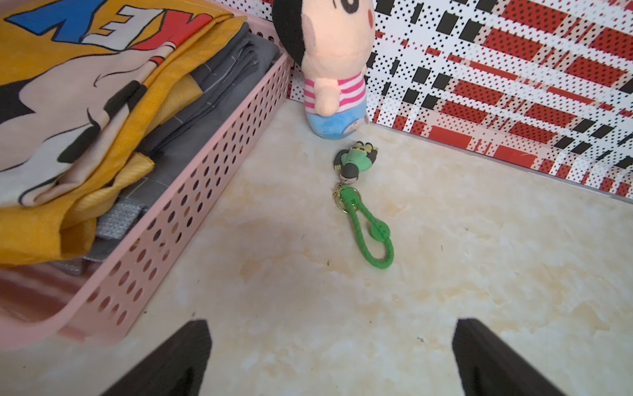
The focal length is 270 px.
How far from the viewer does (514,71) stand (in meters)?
0.340

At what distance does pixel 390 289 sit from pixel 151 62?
276mm

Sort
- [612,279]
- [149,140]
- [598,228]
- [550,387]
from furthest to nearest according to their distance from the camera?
[598,228] → [612,279] → [149,140] → [550,387]

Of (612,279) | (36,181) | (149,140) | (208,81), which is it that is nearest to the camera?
(36,181)

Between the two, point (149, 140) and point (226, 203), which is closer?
point (149, 140)

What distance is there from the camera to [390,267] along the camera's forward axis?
0.887 ft

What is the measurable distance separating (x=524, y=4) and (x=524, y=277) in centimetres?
28.9

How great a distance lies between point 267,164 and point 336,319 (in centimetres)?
17.1

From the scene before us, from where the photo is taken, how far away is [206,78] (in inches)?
10.15

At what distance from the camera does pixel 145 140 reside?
0.705 ft

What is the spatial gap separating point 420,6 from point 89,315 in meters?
0.398

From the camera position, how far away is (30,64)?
0.733 ft

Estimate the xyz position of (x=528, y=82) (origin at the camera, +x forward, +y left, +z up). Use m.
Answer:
(0.347, -0.294, 0.149)

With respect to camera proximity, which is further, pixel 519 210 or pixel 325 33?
pixel 519 210

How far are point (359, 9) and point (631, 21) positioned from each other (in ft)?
1.042

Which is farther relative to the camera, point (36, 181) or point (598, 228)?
point (598, 228)

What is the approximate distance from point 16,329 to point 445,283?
0.979ft

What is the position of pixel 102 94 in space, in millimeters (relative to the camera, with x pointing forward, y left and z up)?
(206, 159, 73)

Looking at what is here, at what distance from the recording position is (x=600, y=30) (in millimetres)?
284

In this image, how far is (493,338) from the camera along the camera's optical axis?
84mm

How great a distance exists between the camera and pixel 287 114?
36.6 cm

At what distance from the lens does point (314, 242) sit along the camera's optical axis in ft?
0.887

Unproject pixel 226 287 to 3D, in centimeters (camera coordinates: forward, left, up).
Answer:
(23.4, 7.5, -6.9)
